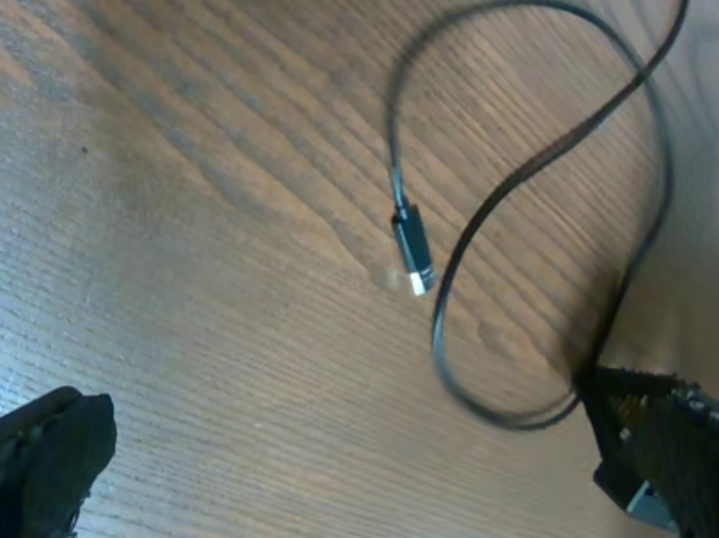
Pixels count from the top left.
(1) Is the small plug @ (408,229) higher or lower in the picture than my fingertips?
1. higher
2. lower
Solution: 1.
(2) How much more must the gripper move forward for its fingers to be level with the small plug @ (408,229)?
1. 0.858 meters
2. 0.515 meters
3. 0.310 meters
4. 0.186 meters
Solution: 4.
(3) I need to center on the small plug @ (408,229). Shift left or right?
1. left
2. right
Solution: 2.
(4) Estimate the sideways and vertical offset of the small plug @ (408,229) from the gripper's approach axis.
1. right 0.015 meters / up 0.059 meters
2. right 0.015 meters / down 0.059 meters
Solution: 2.
